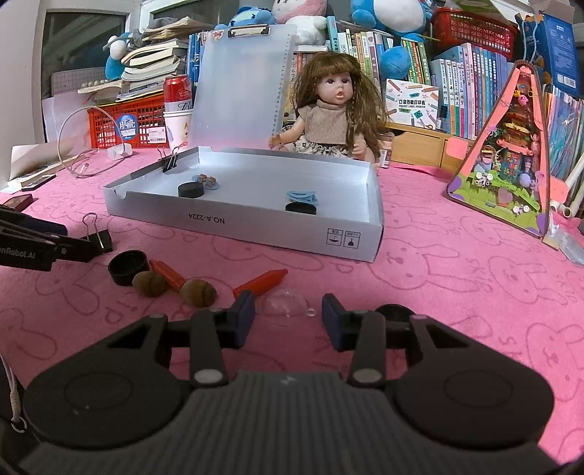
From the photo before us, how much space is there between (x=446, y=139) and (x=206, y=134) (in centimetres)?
52.5

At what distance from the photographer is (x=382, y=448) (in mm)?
34

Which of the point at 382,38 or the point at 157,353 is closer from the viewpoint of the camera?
the point at 157,353

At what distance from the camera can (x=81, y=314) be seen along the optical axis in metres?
0.146

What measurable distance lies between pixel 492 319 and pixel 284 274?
16.9 centimetres

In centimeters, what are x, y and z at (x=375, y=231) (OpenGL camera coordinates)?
(6.8, 0.1, -20.8)

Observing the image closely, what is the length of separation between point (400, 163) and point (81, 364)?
59.3 cm

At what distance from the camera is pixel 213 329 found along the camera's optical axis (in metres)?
0.079

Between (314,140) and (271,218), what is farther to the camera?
(314,140)

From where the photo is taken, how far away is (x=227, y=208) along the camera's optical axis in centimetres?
23.0

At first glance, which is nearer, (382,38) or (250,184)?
(250,184)

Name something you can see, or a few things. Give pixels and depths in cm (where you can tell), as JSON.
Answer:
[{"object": "upright clipboard", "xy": [237, 88], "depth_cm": 52.7}, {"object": "black cap", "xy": [128, 267], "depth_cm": 19.0}, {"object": "clip", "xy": [99, 238], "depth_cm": 21.1}, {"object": "grey box tray", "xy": [256, 227], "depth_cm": 23.2}, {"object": "pink toy house", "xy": [511, 157], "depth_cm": 29.5}, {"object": "clear plastic dome", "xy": [285, 303]}]

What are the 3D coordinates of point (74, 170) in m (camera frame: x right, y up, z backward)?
(-0.505, 0.148, -0.484)

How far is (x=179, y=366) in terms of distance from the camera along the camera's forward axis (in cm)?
12.3

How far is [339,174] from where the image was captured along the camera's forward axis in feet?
1.352

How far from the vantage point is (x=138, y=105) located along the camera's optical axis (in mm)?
601

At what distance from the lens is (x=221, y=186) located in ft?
1.174

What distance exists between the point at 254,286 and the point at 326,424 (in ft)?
0.471
